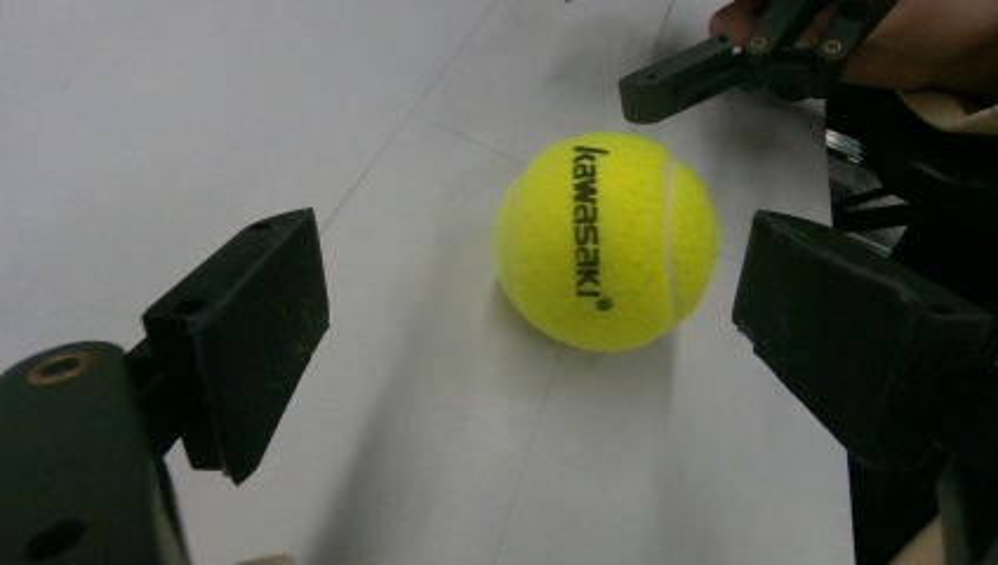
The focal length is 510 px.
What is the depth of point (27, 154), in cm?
16.5
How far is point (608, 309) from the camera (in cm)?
13.7
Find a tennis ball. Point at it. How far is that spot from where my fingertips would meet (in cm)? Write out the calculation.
Where the fingertips would meet: pixel (521, 260), depth: about 10.8 cm
Tennis ball: pixel (603, 224), depth: about 13.0 cm
Forward = object depth - fingertip depth = 13.0 - 10.8 = 2.2 cm
Right of the fingertips: about 2.2 cm
Down from the fingertips: about -1.0 cm
Total distance = sqrt(forward^2 + right^2 + down^2) = sqrt(2.2^2 + 2.2^2 + (-1.0)^2) = 3.3 cm
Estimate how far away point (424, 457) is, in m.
0.15
